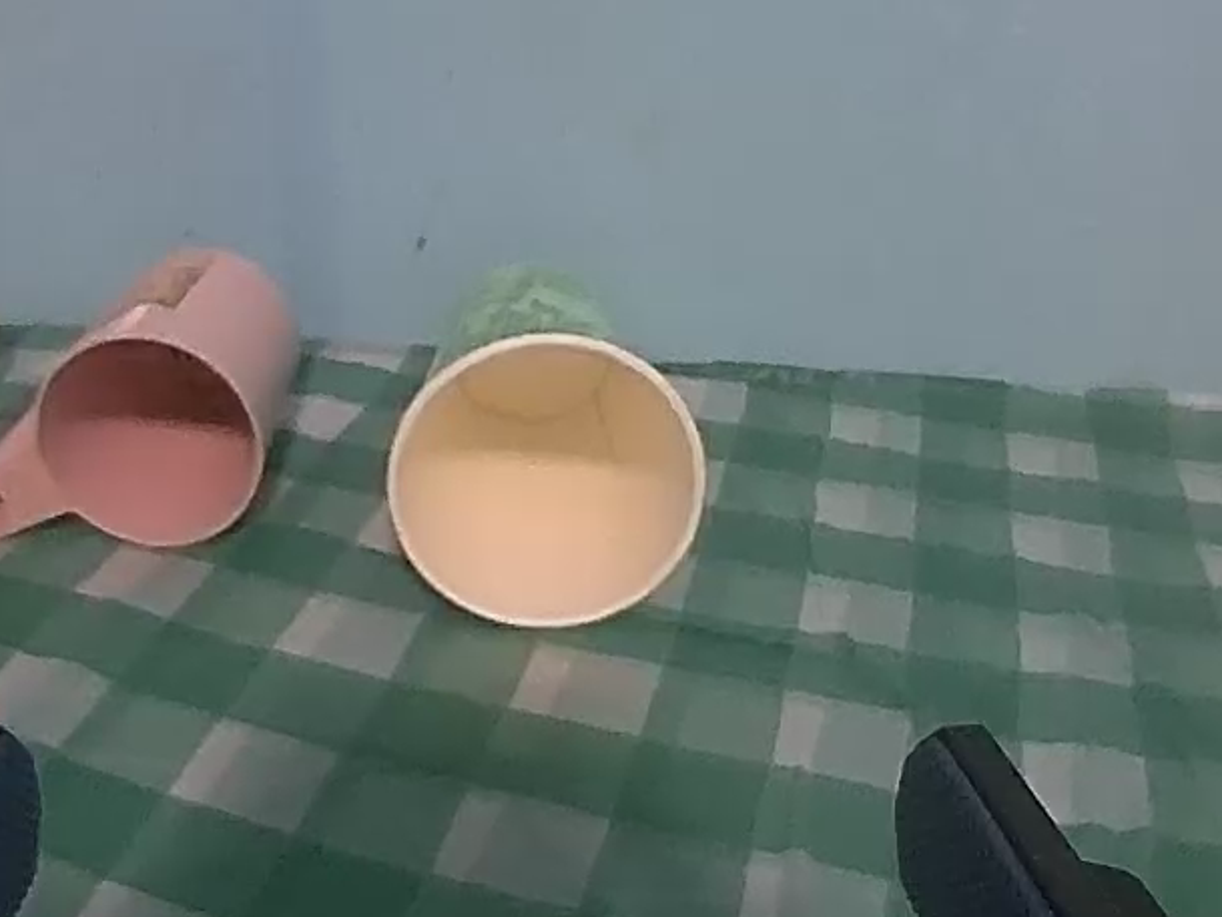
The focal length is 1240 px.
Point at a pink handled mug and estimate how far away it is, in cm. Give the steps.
Pixel: (161, 432)
Opposite edges: (68, 350), (259, 490)
Apparent span = √((259 - 68)² + (490 - 350)²) = 237 px
Real span ≈ 7.6 cm
Distance from the camera = focal length × real span / apparent span = 1240 × 7.6 / 237 = 39.8 cm
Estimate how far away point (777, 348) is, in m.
0.48
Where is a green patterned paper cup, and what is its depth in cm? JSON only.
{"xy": [546, 472], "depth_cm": 38.4}
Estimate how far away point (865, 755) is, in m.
0.30
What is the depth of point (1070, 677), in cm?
31.7
